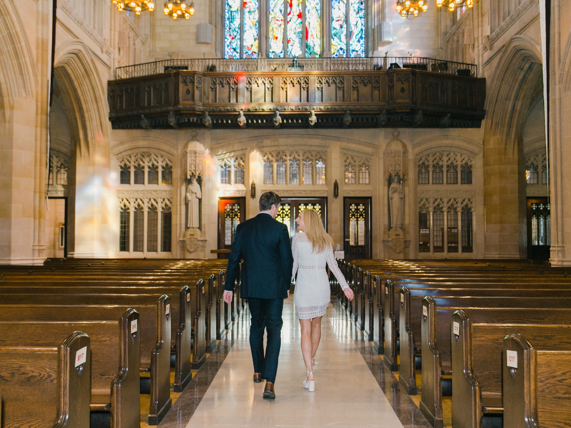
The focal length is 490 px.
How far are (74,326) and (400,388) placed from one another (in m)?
3.00

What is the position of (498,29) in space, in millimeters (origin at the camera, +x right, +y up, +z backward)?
(5567, 4832, -12996)

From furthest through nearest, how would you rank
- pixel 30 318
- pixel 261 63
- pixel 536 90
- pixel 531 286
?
1. pixel 261 63
2. pixel 536 90
3. pixel 531 286
4. pixel 30 318

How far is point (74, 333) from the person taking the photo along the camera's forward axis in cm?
243

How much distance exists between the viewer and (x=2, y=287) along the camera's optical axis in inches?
199

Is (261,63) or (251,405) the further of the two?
(261,63)

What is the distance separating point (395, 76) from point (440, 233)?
196 inches

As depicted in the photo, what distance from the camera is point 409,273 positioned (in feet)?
23.8

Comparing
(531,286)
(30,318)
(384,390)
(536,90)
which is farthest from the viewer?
(536,90)

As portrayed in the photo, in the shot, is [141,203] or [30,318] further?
[141,203]

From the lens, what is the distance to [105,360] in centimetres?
319

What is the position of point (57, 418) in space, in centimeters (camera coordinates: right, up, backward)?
(-103, -93, -223)

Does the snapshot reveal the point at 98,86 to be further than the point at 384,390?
Yes

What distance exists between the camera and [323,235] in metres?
4.60

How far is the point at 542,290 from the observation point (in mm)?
4950

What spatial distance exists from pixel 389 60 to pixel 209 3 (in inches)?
255

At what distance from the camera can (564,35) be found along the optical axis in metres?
9.40

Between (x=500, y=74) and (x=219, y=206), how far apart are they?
8860 millimetres

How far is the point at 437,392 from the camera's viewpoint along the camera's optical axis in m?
3.65

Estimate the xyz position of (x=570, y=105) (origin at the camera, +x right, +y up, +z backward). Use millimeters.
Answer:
(5410, 2055, -9433)

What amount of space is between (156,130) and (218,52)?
13.2ft

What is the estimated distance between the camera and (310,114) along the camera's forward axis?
14091mm

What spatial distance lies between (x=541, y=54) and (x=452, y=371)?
977 cm
